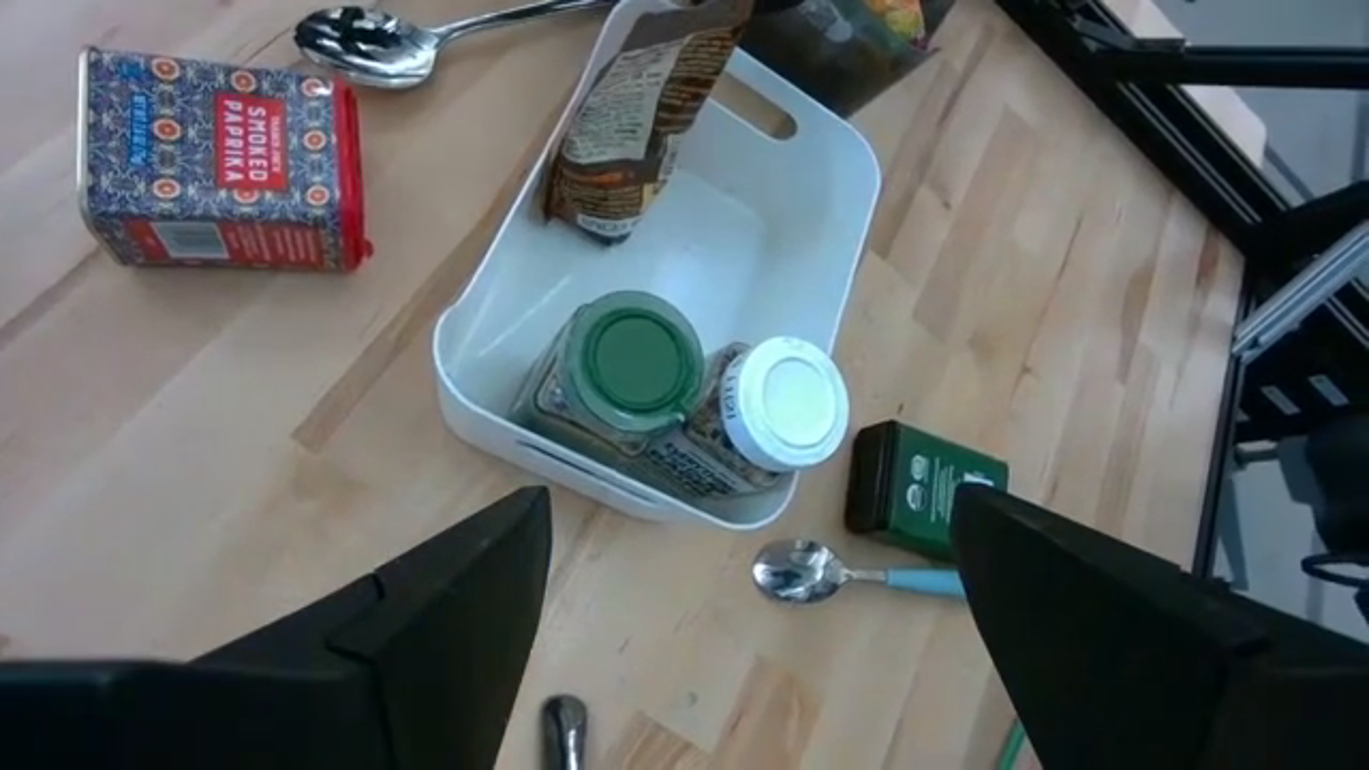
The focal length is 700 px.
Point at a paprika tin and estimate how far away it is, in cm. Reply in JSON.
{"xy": [214, 159], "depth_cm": 23.6}
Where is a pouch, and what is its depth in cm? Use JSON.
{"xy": [632, 118], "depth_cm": 28.6}
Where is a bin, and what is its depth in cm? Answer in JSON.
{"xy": [824, 182], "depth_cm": 35.0}
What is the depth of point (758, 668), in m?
0.322
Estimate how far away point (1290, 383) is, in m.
0.665
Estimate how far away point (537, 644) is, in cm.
28.4
